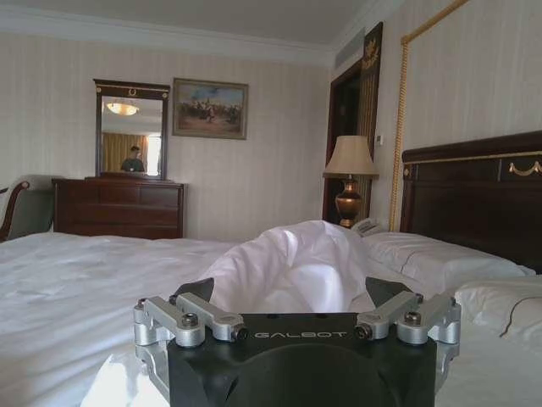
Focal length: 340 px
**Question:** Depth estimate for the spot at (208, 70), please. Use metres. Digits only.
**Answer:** 3.58

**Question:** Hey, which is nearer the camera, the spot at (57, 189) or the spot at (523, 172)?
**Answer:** spot at (523, 172)

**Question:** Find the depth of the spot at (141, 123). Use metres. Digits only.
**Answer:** 3.48

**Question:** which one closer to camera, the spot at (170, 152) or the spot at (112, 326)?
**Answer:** spot at (112, 326)

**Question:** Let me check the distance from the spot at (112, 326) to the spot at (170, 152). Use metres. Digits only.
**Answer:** 3.09

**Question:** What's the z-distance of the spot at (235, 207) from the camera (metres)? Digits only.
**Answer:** 3.76

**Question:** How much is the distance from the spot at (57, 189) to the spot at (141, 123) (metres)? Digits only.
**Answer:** 1.04

